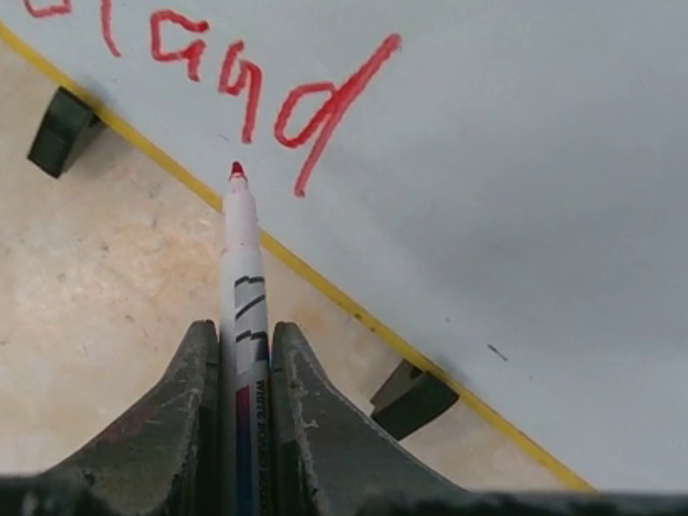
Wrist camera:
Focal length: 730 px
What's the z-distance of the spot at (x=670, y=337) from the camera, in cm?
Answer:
I'd estimate 18.7 centimeters.
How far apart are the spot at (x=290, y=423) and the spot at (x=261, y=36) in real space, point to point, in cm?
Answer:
It comes to 12.2 centimeters.
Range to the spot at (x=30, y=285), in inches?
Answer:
About 10.0 inches.
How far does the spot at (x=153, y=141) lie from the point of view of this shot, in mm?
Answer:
It's about 231 millimeters away.
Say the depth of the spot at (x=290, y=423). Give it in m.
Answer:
0.091 meters.
